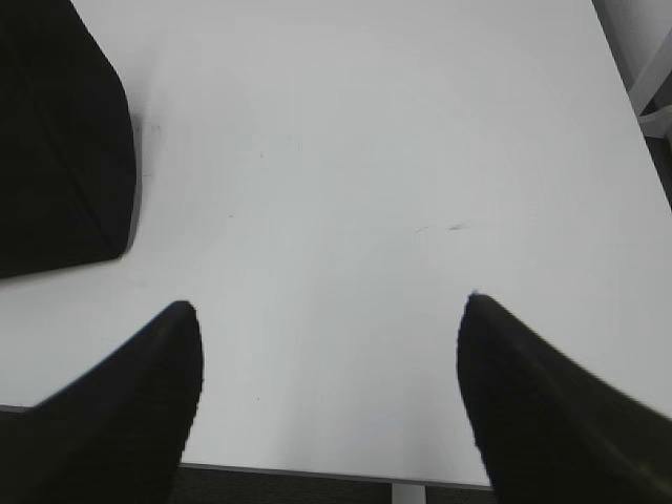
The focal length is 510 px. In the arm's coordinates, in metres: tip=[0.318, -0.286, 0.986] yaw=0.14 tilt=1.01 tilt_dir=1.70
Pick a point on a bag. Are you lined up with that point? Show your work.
Bag: pixel (59, 147)
Spot straight below the gripper: (322, 479)
Offset right in the picture ≈ -0.146 m
Offset up in the picture ≈ 0.155 m
Picture right, in the arm's axes = (cos(yaw), sin(yaw)) = (cos(0.14), sin(0.14)) = (0.990, 0.140)
Picture up, in the arm's axes = (-sin(yaw), cos(yaw)) = (-0.140, 0.990)
Move = offset right × picture right + offset up × picture up = -0.146 × (0.990, 0.140) + 0.155 × (-0.140, 0.990) = (-0.166, 0.133) m
New position = tip + move = (0.318, -0.286) + (-0.166, 0.133) = (0.152, -0.153) m
Length of the move = √((-0.166)² + 0.133²) = 0.213 m
Lined up (within 0.02 m)? 0.213 ≥ 0.02, so no
